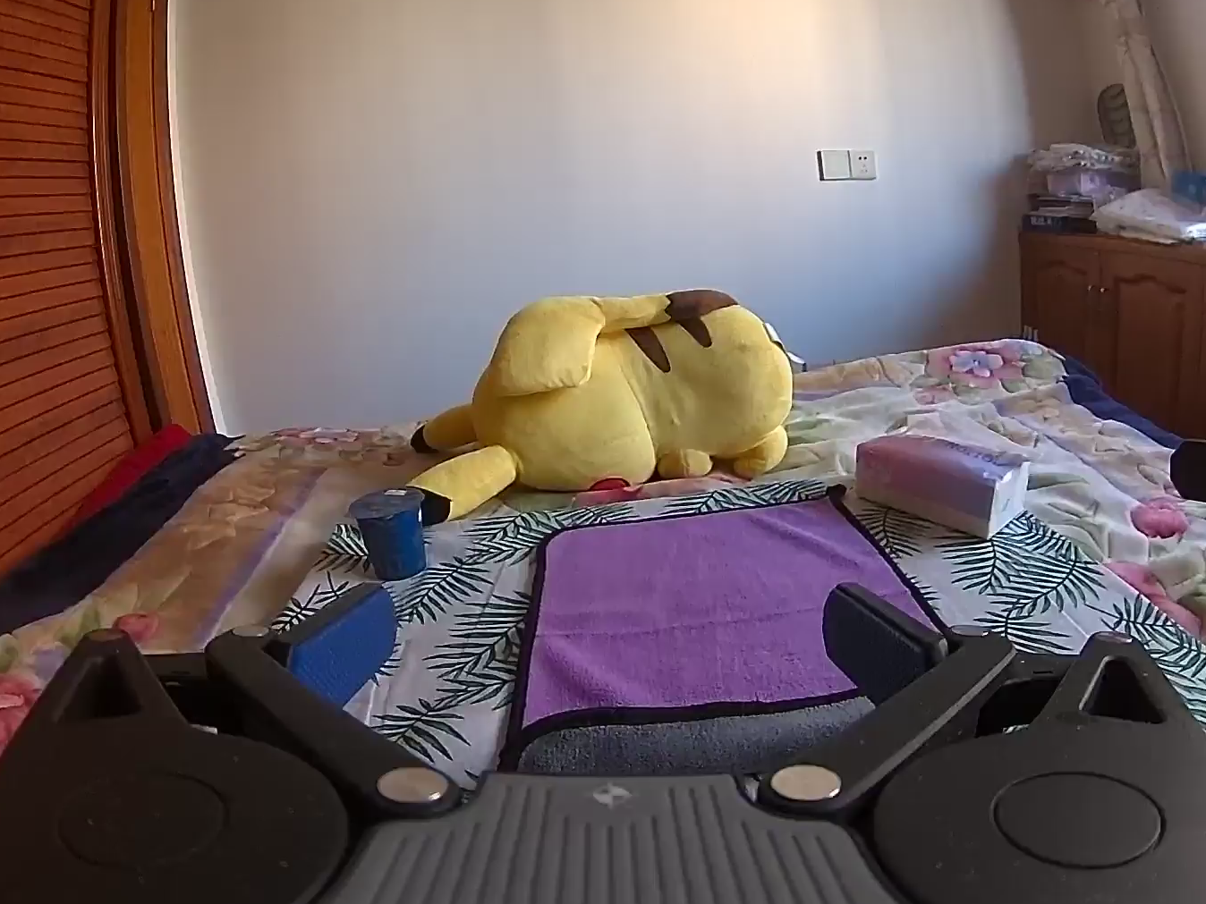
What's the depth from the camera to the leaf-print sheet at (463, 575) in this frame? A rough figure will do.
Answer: About 55 cm.
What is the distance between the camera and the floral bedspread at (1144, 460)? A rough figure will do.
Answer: It's 62 cm away.
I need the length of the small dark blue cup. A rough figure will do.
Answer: It measures roughly 8 cm.
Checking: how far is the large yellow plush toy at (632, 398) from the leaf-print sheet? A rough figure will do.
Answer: It's about 29 cm.
